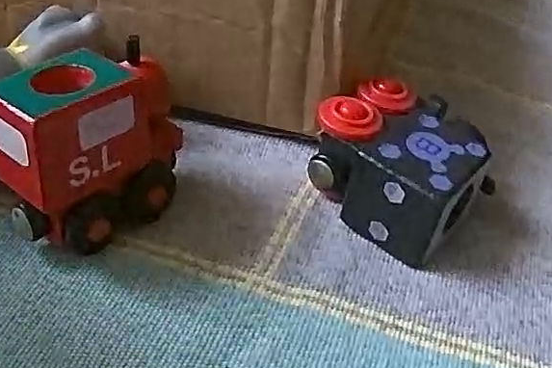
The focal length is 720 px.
A person stands in front of the camera, facing it. Which of their hands, left or right, is nearer to the black cube toy?
left
After the red toy train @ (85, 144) and the black cube toy trade places, the red toy train ends up on which side of where it started in the image, left or right?
right
Is it true that the red toy train is anywhere but the left half of the image?
no
